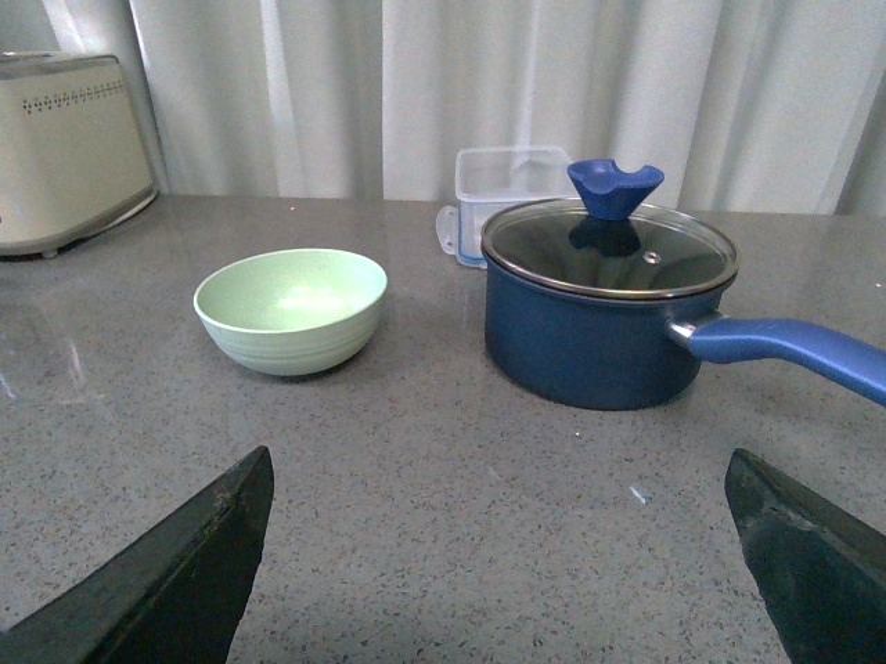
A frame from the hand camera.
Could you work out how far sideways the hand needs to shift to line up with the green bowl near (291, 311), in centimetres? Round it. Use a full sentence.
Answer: Laterally, the green bowl near (291, 311) lies away from the gripper tips by 13 cm to the left.
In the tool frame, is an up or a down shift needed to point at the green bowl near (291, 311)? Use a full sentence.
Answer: To aim directly at the green bowl near (291, 311), the end effector must shift, in its own frame, down.
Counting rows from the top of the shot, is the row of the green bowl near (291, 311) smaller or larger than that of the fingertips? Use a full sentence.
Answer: The row number is smaller for the green bowl near (291, 311).
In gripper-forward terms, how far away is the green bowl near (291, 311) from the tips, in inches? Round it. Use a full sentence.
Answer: The remaining forward travel before the fingers are even with the green bowl near (291, 311) is 13 in.
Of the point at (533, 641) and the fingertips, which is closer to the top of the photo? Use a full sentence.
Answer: The fingertips are closer to the top edge than the point at (533, 641).
